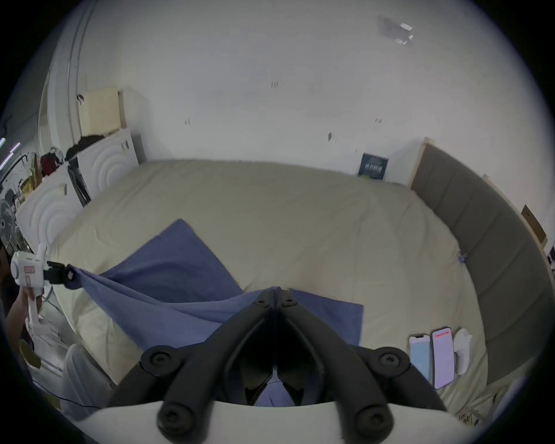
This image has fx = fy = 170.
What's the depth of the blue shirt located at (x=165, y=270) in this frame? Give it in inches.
Approx. 14.0 in

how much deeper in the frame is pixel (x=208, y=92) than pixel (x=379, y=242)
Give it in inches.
Approx. 13.6 in

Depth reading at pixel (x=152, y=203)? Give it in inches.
Approx. 23.1 in

